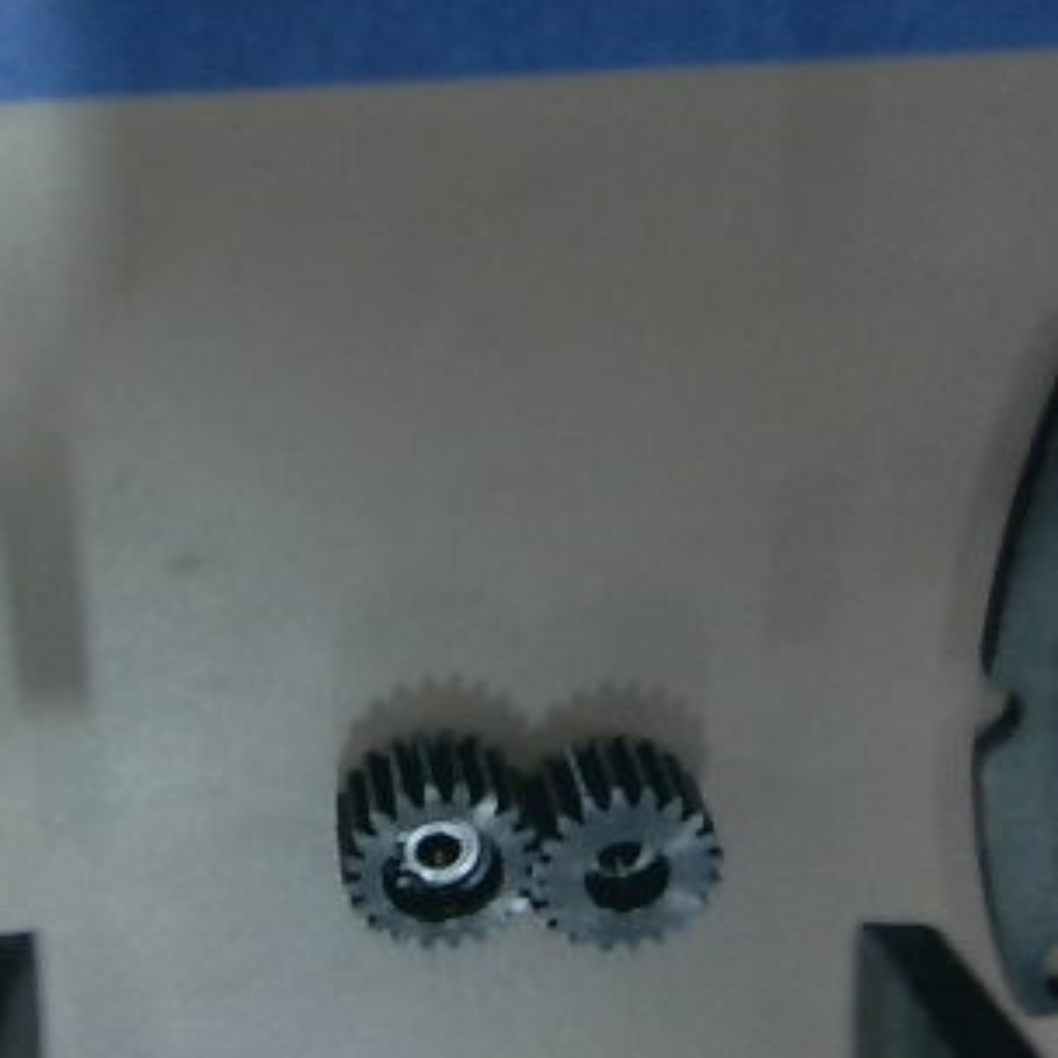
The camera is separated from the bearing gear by 7 inches.
